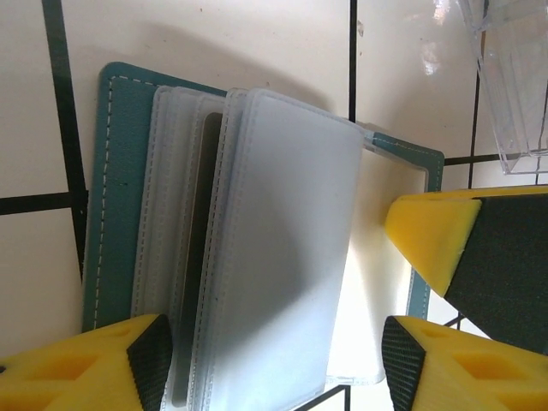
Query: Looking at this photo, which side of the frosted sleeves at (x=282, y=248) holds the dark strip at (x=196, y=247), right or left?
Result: Left.
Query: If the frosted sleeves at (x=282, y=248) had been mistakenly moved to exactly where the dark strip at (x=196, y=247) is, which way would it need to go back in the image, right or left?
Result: Right.
